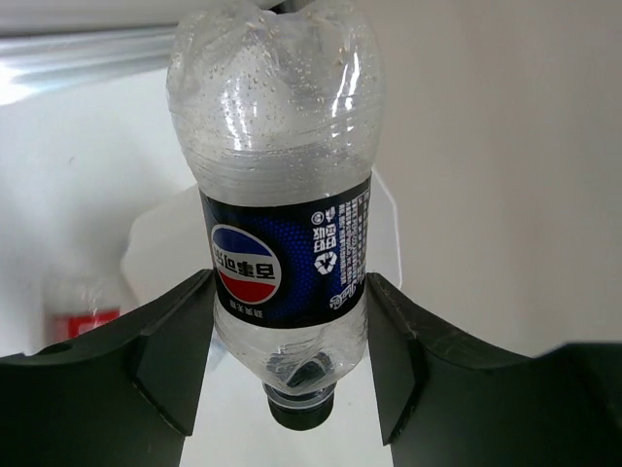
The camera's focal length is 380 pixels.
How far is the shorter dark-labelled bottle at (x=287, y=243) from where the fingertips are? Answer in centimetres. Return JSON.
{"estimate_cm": 5.0}
